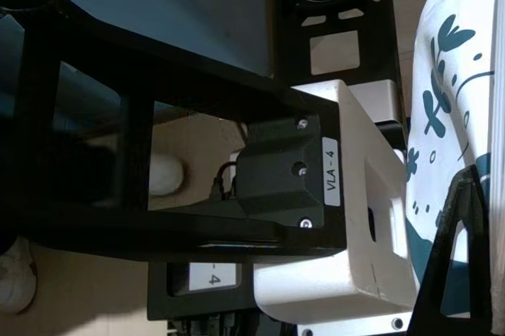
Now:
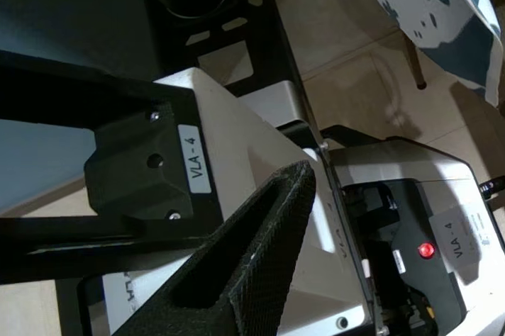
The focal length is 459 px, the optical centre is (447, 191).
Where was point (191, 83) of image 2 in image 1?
[336, 96]
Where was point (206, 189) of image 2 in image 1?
[337, 202]
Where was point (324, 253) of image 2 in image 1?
[397, 258]
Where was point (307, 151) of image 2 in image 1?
[396, 152]
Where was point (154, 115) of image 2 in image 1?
[301, 123]
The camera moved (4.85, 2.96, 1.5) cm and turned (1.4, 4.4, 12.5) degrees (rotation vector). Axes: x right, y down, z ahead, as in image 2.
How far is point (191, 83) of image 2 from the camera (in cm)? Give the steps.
In image 1: (336, 96)
Lens distortion: small
Corrected for the turn = (336, 96) rotated by (-1.4, -4.4, -12.5) degrees = (281, 136)
Disparity in x = 281 − 191 = 90 px
Pixels from centre = 281 − 447 = -166 px
Depth = (focal length × move right − pixels from centre × move ahead) ÷ disparity = (459 × 4.85 − (-166) × 1.5) ÷ 90 = (2226.15 − (-249)) ÷ 90 = 2475.15 ÷ 90 = 27.5 cm
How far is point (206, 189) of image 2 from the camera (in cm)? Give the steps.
In image 1: (337, 202)
Lens distortion: small
Corrected for the turn = (337, 202) rotated by (-1.4, -4.4, -12.5) degrees = (305, 241)
Disparity in x = 305 − 206 = 99 px
Pixels from centre = 305 − 447 = -142 px
Depth = (focal length × move right − pixels from centre × move ahead) ÷ disparity = (459 × 4.85 − (-142) × 1.5) ÷ 99 = (2226.15 − (-213)) ÷ 99 = 2439.15 ÷ 99 = 24.6 cm
